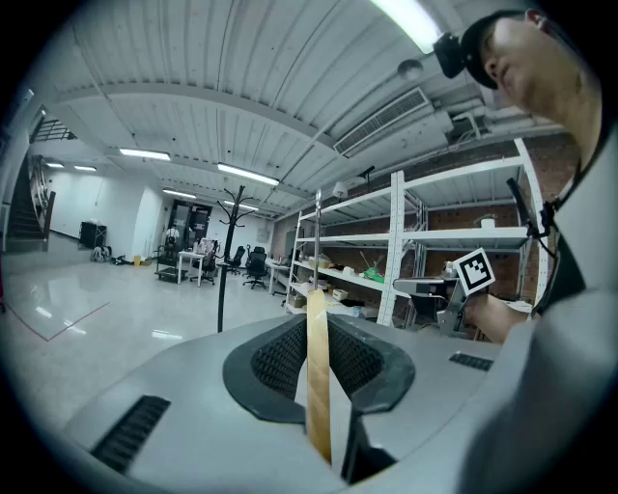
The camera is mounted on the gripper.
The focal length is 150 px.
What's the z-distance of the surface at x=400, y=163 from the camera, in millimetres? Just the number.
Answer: 1603
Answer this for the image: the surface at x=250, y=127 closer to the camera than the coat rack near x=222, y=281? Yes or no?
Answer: No.
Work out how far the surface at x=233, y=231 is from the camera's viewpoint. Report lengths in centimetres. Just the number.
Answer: 126.5
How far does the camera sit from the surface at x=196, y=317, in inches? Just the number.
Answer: 69.2
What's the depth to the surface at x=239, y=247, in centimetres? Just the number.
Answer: 545.3
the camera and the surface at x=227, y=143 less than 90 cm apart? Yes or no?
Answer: No.
